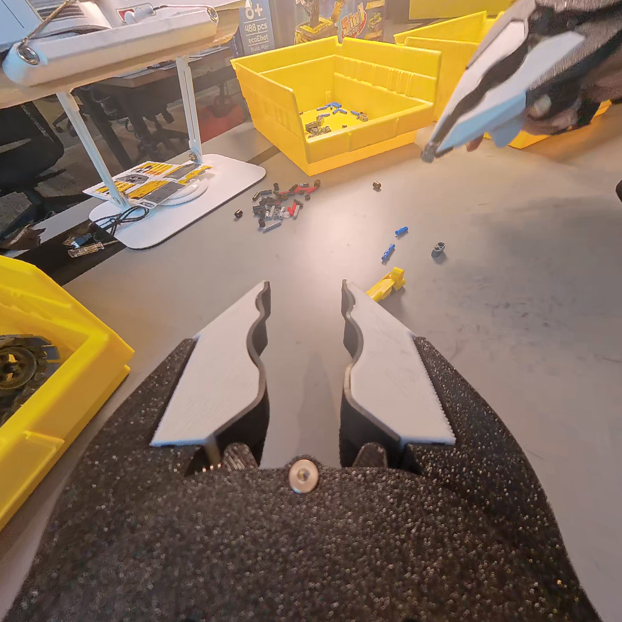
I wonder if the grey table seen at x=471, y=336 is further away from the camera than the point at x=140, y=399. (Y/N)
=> Y.
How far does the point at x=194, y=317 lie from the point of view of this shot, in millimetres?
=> The depth is 239mm.
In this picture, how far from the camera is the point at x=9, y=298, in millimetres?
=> 179mm or so.
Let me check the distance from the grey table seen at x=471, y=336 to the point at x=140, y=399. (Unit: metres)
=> Estimated: 0.212m.
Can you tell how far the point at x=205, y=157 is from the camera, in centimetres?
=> 45.6cm or so.
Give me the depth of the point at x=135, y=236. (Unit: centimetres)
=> Maybe 32.3cm.
